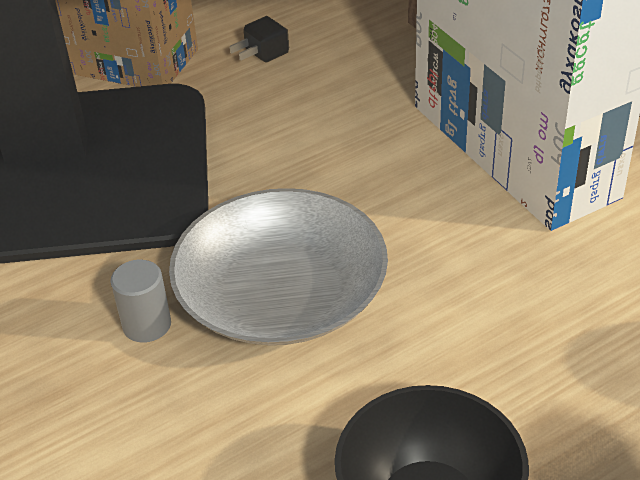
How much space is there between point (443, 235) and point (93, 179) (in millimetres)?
236

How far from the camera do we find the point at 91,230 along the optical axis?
0.687 meters

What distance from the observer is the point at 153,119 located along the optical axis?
770 mm

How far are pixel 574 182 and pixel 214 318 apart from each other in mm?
234

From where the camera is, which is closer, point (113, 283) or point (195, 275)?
point (113, 283)

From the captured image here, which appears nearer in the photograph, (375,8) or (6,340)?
(6,340)

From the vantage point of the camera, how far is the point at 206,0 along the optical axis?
90.4cm

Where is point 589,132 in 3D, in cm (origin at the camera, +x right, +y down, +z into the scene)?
(15.9, -6.4, 63.9)

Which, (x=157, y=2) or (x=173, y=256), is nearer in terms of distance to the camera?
(x=173, y=256)

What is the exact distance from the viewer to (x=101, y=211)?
0.700 metres

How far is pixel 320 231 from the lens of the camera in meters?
0.676

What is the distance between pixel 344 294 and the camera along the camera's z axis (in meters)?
0.642

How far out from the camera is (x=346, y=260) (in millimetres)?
660

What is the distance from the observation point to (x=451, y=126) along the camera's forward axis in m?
0.745

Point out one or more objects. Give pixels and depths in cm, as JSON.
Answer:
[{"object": "charger", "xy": [263, 40], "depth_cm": 81.7}]

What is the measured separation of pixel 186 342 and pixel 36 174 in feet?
0.608

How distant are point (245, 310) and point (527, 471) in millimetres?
204

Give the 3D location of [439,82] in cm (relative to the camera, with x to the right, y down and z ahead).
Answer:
(8.1, -10.7, 73.6)
